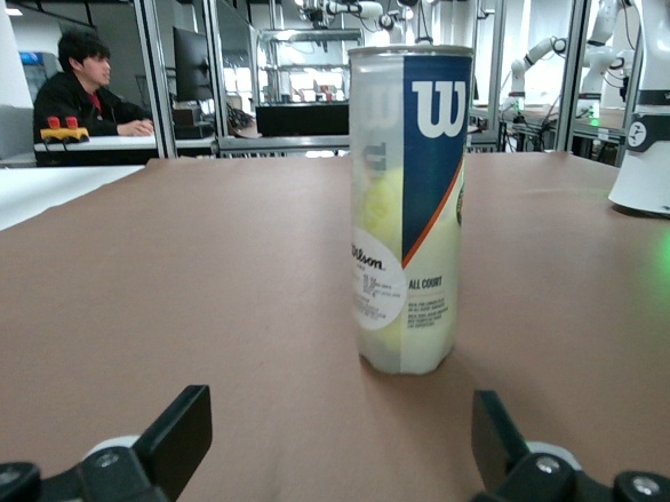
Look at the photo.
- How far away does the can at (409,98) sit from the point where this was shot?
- 24.2 centimeters
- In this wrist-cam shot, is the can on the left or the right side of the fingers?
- right
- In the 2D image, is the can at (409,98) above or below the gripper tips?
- above
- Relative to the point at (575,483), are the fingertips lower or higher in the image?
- higher
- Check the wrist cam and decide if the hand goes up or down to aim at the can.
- up
